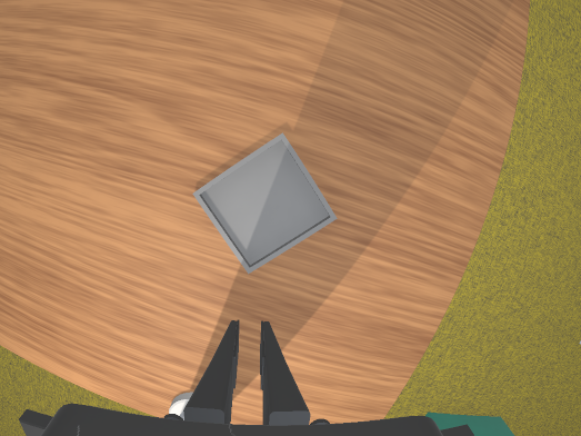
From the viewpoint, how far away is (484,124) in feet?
1.35

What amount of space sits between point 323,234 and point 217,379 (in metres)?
0.35

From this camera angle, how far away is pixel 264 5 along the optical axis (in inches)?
14.45

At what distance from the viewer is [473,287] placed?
1.25m

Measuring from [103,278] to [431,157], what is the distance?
479 millimetres

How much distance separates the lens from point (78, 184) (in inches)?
15.52

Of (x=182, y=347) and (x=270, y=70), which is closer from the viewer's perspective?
(x=270, y=70)

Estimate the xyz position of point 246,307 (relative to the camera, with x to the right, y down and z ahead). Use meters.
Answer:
(-0.059, 0.121, 0.442)

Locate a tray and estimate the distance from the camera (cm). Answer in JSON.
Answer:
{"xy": [264, 204], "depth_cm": 41.3}

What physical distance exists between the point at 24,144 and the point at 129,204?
0.649 ft

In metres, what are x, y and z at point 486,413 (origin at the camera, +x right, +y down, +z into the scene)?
(1.091, 1.026, 1.417)

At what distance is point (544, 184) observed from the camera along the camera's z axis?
118.2 centimetres

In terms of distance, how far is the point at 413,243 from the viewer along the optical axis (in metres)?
0.44

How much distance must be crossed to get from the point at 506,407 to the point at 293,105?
198.2 cm

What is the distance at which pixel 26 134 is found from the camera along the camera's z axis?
1.223 feet

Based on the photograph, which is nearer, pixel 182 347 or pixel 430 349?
pixel 182 347

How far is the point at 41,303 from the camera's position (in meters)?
0.42

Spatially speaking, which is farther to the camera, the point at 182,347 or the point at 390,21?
the point at 182,347
